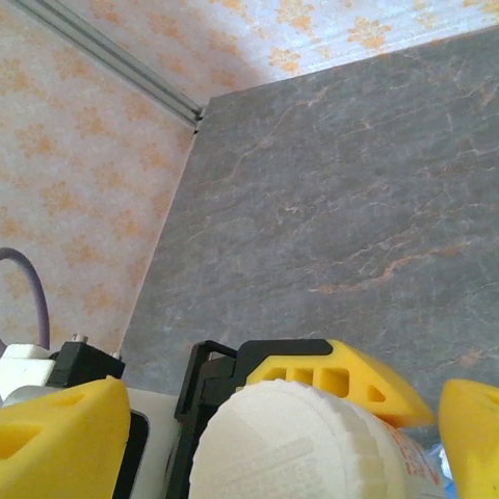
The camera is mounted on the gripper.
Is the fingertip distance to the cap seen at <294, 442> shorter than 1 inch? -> Yep.
